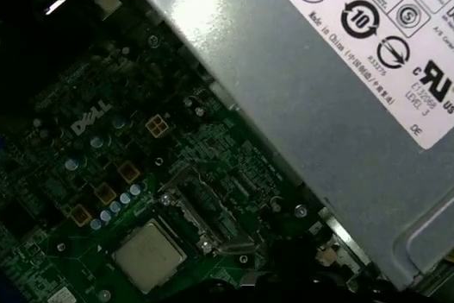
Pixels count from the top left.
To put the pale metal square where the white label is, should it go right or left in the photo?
Right.

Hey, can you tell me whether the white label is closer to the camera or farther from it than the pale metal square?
Closer.

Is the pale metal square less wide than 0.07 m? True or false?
True.

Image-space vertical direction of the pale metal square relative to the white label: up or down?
Down.

